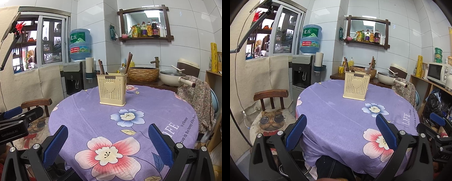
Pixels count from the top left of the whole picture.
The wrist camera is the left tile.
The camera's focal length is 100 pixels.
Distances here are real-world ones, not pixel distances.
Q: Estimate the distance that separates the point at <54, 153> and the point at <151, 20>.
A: 157.6 cm.
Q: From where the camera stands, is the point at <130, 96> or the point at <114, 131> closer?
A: The point at <114, 131>.
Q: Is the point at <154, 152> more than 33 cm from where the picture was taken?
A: No.
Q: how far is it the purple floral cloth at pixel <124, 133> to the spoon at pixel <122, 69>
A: 30.1 cm.
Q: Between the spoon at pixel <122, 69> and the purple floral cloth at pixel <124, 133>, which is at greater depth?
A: The spoon.
